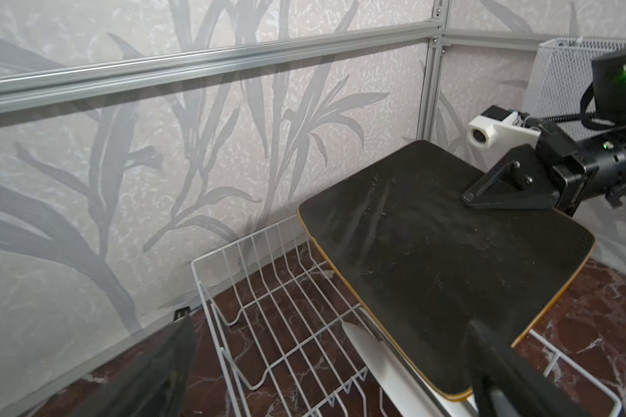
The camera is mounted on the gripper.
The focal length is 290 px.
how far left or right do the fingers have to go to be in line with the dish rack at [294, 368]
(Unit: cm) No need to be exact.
Left: 5 cm.
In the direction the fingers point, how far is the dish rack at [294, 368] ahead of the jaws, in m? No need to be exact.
0.20 m.
